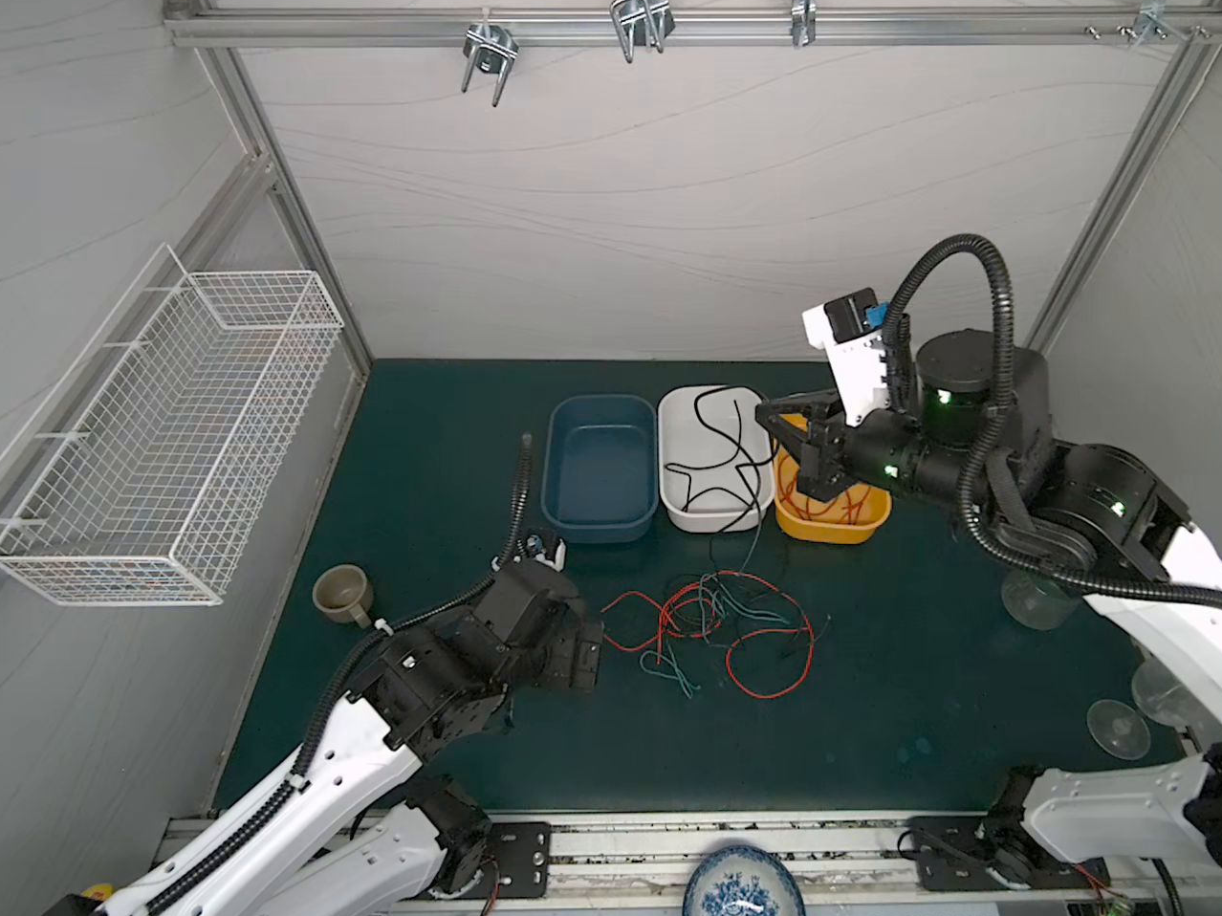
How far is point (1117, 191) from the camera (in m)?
0.997
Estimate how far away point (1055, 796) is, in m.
0.626
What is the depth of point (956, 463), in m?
0.426
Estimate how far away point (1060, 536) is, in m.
0.402
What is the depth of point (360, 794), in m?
0.465
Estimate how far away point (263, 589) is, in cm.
95.6
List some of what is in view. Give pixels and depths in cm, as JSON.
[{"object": "small metal hook clamp", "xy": [803, 28], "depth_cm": 79.3}, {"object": "right metal bolt bracket", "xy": [1152, 19], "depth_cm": 78.0}, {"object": "green cable", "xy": [708, 694], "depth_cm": 86.8}, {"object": "beige mug", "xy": [341, 593], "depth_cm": 93.0}, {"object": "tangled black cables", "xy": [657, 704], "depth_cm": 86.2}]
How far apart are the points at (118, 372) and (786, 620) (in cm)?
79.0
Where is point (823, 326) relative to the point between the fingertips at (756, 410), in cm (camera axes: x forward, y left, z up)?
-9.1, -3.7, 5.9
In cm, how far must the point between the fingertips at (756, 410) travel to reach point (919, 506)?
16.7
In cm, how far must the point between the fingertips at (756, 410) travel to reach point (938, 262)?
21.7
